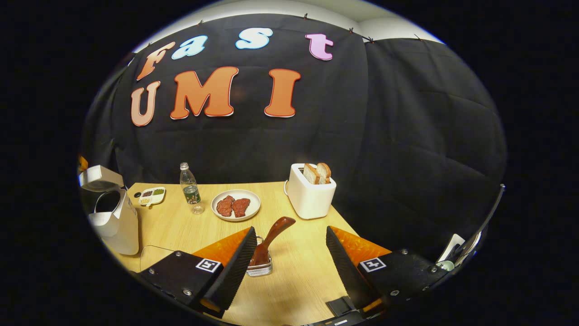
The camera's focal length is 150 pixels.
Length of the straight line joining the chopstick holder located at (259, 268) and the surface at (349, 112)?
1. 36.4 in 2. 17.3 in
1.
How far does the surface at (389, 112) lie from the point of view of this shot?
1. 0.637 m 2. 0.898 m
1.
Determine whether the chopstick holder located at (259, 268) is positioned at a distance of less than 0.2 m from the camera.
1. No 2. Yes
1.
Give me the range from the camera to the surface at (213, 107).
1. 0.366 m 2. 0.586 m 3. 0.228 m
2.
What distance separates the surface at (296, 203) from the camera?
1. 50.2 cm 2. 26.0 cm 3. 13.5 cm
1.
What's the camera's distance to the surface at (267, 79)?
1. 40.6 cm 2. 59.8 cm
2.
